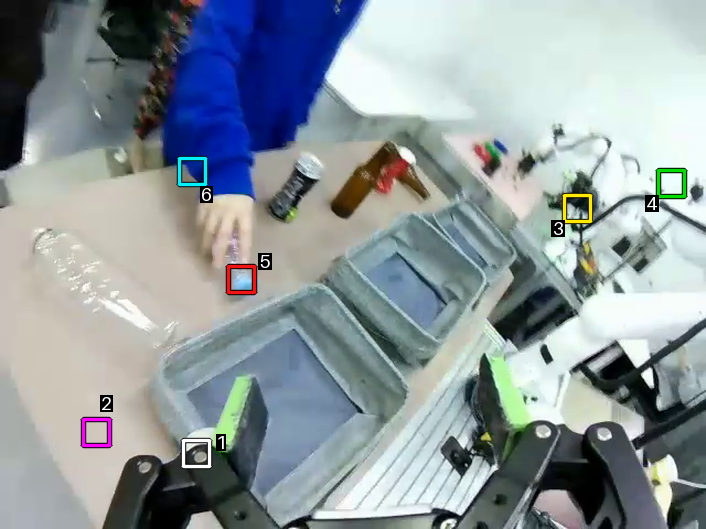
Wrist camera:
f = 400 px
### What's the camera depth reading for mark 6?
Around 23.1 inches

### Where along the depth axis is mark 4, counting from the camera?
Around 98.5 inches

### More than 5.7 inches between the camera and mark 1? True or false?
False

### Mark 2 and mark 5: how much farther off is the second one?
Around 8.4 inches

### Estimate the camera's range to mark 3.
Around 39.7 inches

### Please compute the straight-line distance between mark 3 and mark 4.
Around 100.0 inches

